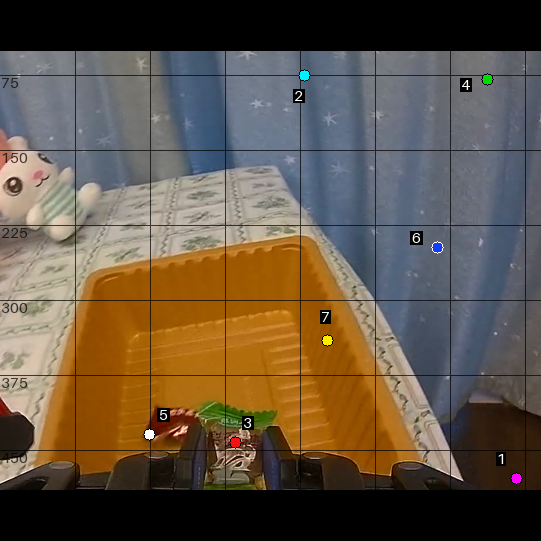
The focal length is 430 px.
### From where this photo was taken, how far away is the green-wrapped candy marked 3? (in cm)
Around 12.3cm.

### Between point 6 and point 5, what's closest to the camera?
Point 5.

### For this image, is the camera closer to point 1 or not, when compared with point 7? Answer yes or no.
No.

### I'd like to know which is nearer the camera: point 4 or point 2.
Point 4.

